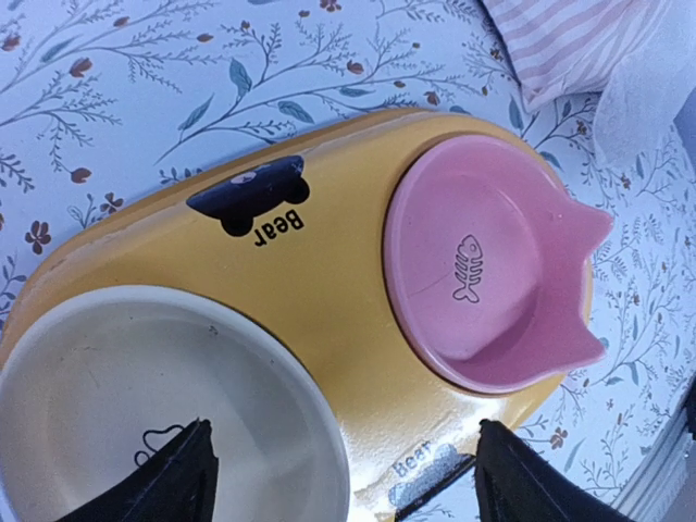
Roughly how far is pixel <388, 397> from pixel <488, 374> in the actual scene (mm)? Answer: 57 mm
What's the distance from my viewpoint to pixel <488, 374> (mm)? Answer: 165 mm
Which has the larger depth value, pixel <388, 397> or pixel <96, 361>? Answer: pixel <388, 397>
